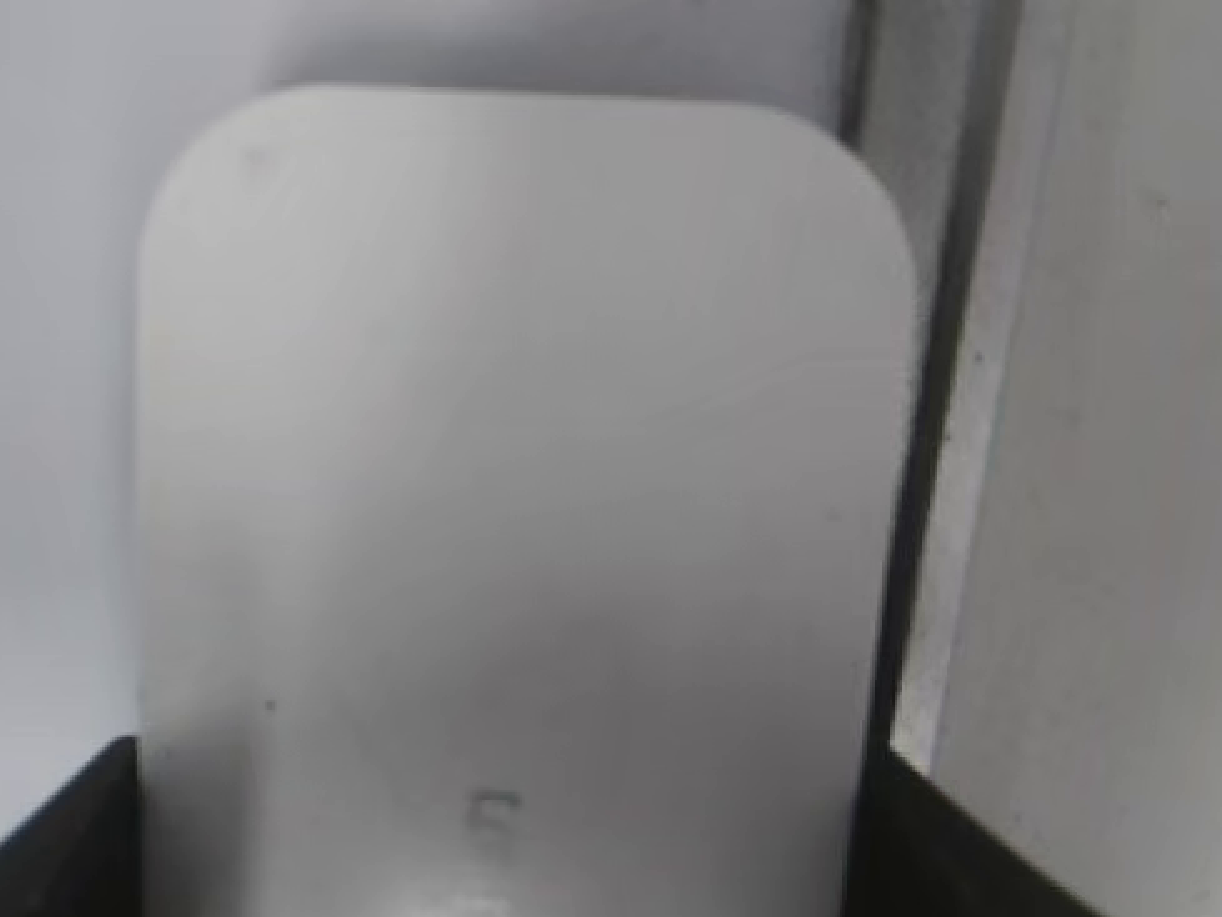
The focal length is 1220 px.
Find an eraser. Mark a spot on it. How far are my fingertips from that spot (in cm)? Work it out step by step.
Where the fingertips would meet: pixel (483, 811), depth ≈ 12.1 cm
Eraser: pixel (516, 451), depth ≈ 9.8 cm
Ahead = object depth − fingertip depth = 9.8 − 12.1 = -2.3 cm
Right of the fingertips ≈ 0.3 cm
Down from the fingertips ≈ -3.4 cm
Straight-line distance = √(ahead² + right² + down²) = √((-2.3)² + 0.3² + (-3.4)²) = 4.1 cm
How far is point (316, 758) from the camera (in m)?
0.102
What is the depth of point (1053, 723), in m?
0.144
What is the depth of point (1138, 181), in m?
0.128
